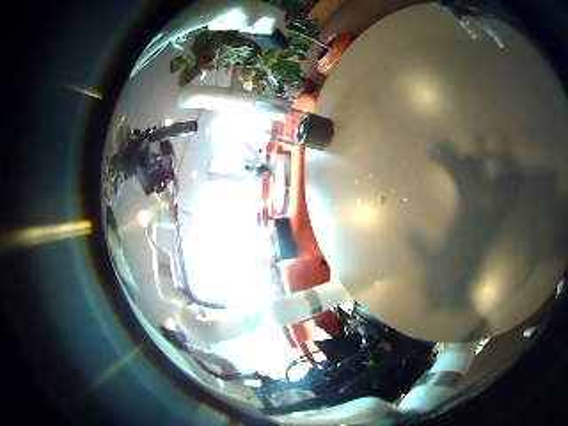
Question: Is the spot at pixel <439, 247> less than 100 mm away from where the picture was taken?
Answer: No.

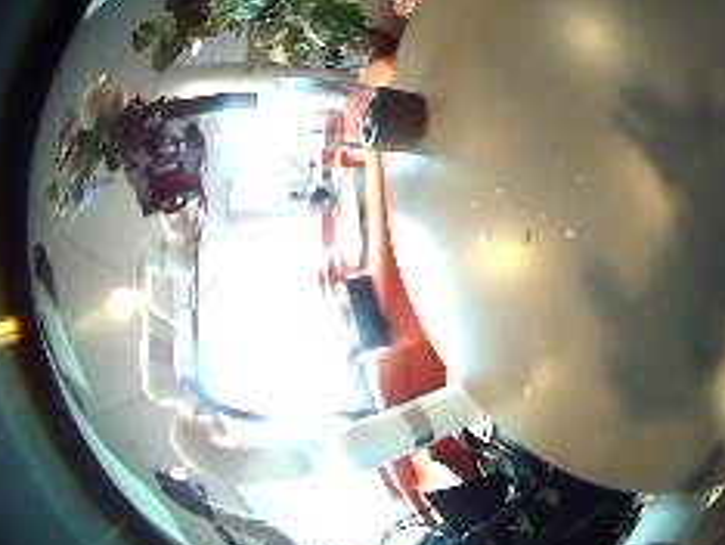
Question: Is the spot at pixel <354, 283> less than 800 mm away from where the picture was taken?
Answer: No.

